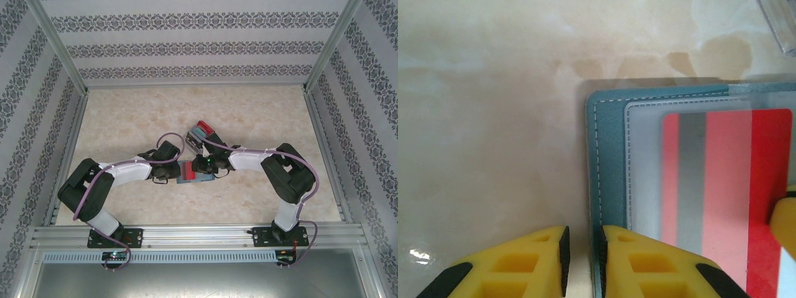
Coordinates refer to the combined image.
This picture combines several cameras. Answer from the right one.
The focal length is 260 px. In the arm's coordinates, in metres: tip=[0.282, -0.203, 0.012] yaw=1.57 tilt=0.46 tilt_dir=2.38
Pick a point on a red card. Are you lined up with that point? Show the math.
Red card: pixel (764, 181)
Where the gripper would land: (582, 235)
Gap right in the image ≈ 0.070 m
Gap up in the image ≈ 0.018 m
Image right, in the arm's axes = (cos(yaw), sin(yaw)) = (cos(1.57), sin(1.57)) = (0.001, 1.000)
Image up, in the arm's axes = (-sin(yaw), cos(yaw)) = (-1.000, 0.001)
Move = gap right · image right + gap up · image up = 0.070 · (0.001, 1.000) + 0.018 · (-1.000, 0.001) = (-0.018, 0.070) m
Goal = tip + move = (0.282, -0.203) + (-0.018, 0.070) = (0.264, -0.133) m
Length of the move = √((-0.018)² + 0.070²) = 0.072 m
Lined up (within 0.02 m)? 0.072 ≥ 0.02, so no
